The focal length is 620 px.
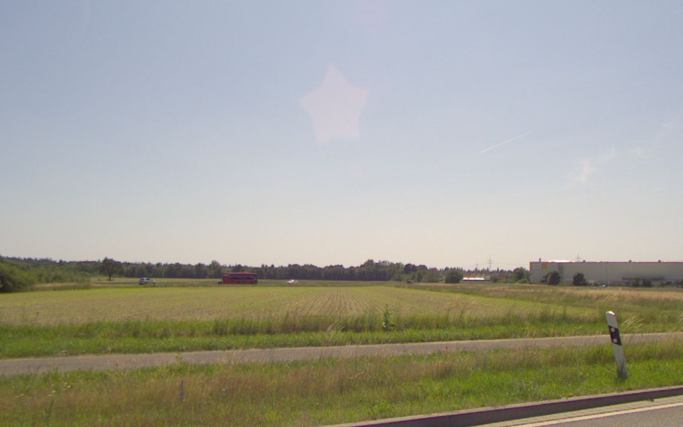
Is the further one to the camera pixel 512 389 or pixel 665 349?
pixel 665 349

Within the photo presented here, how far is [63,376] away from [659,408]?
8.03 meters

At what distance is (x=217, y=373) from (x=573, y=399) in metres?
4.54

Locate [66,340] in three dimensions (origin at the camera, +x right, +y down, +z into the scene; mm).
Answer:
(-5452, 2430, 12275)

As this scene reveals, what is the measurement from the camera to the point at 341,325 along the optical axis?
52.6 feet

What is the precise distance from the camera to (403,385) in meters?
7.95

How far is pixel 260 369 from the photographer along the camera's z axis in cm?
979

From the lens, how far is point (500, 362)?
978 centimetres

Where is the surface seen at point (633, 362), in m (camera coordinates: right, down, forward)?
(4.78, 2.33, 10.03)

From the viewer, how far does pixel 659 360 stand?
10.7 meters

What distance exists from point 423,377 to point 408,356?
203 centimetres

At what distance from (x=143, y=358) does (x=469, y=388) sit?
6011mm

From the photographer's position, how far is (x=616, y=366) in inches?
358

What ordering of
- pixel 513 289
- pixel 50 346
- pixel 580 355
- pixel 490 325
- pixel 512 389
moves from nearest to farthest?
1. pixel 512 389
2. pixel 580 355
3. pixel 50 346
4. pixel 490 325
5. pixel 513 289

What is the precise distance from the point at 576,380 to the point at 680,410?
1.62 m

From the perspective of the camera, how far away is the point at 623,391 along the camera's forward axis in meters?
8.15

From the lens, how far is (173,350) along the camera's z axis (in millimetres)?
12349

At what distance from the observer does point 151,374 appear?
916 centimetres

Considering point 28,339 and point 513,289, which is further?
point 513,289

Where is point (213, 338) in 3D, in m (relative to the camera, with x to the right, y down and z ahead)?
(-2.75, 2.60, 13.34)

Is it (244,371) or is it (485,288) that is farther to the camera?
(485,288)

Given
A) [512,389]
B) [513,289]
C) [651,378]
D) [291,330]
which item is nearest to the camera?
[512,389]

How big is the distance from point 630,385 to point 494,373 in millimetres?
1829
